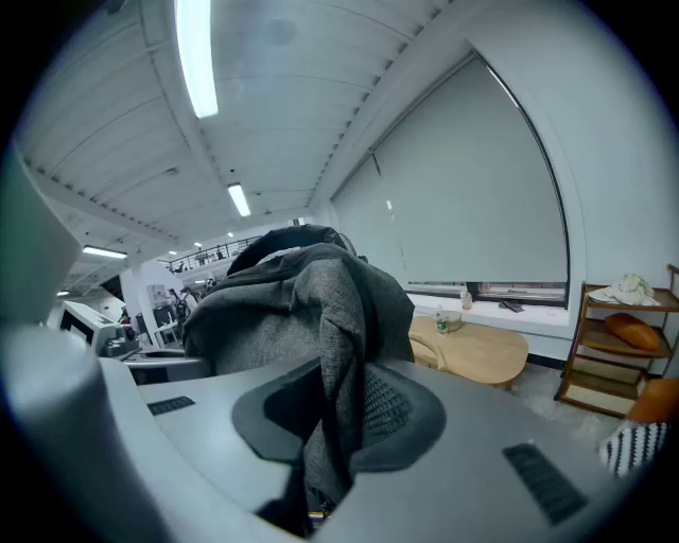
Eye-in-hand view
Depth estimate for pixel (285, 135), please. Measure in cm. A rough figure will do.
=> ~212 centimeters.
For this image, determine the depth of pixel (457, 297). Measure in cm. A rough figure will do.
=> ~180 centimeters.
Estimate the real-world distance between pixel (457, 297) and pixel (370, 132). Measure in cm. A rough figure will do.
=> ~284 centimeters.
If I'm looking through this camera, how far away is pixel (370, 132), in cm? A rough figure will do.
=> ~211 centimeters.
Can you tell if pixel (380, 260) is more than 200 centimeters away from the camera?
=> Yep.
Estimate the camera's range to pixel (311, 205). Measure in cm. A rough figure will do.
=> ~529 centimeters.
